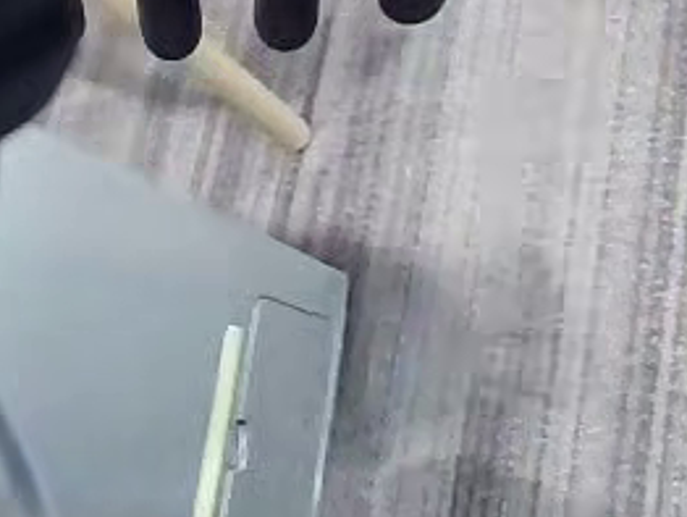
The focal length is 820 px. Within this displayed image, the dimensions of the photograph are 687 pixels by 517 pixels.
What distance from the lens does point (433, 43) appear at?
552 millimetres

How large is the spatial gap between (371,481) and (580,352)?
0.434 ft

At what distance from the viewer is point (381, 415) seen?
1.660 ft

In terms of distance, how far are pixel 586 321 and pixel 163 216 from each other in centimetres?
24.9

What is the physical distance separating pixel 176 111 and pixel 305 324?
24.5 cm

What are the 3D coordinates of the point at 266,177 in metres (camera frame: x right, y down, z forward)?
(-0.052, -0.056, 0.574)

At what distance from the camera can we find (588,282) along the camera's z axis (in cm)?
48.7

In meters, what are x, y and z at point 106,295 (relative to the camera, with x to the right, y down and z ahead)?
(-0.088, 0.015, 0.304)

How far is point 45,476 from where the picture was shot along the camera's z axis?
279 mm

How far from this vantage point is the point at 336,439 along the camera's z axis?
0.512 m

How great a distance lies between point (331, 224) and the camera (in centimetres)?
54.5

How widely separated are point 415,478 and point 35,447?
264 millimetres

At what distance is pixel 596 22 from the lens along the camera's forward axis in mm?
516

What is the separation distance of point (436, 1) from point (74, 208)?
0.540ft

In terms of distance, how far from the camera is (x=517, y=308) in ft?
1.623

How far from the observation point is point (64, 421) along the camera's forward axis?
28.6cm

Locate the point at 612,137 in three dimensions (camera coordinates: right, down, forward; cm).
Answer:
(14.3, -6.9, 49.9)

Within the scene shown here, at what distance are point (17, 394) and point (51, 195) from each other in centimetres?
6.9
